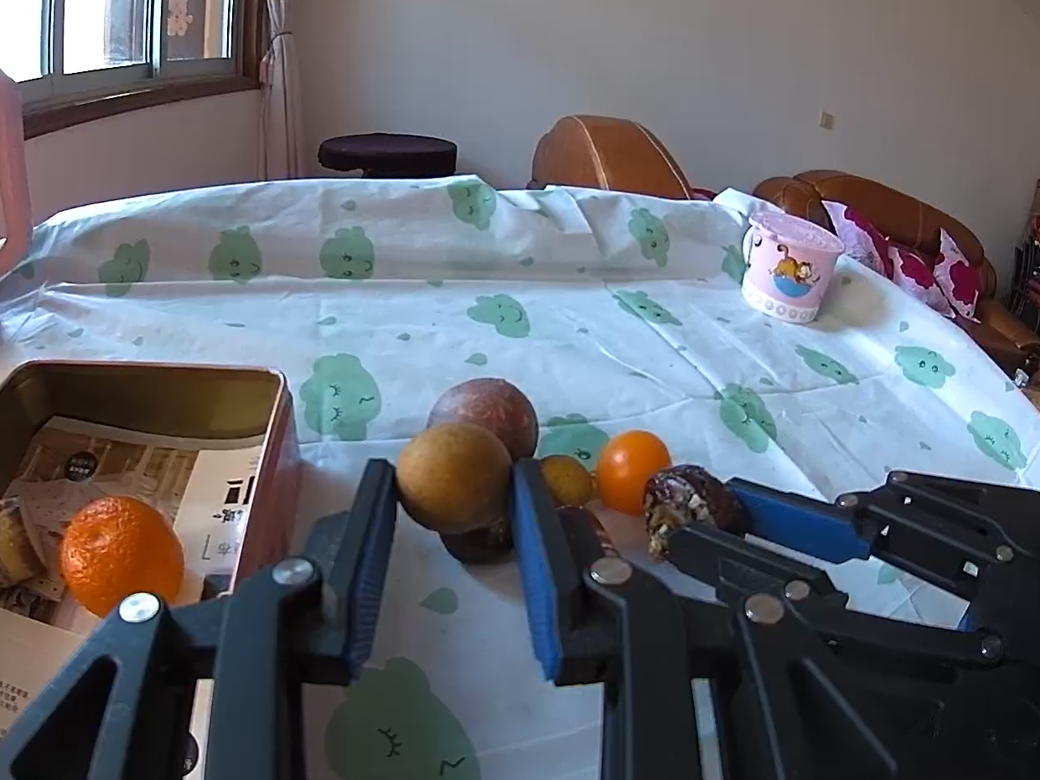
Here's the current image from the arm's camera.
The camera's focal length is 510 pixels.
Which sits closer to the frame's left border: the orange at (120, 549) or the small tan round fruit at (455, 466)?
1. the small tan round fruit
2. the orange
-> 2.
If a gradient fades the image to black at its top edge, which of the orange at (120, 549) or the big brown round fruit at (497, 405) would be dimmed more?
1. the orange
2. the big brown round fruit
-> 2.
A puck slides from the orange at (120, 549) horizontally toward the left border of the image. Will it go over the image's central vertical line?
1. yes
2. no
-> 2.
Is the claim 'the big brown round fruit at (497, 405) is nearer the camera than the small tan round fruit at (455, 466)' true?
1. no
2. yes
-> 1.
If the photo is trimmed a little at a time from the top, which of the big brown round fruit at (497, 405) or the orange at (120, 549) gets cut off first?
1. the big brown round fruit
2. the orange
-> 1.
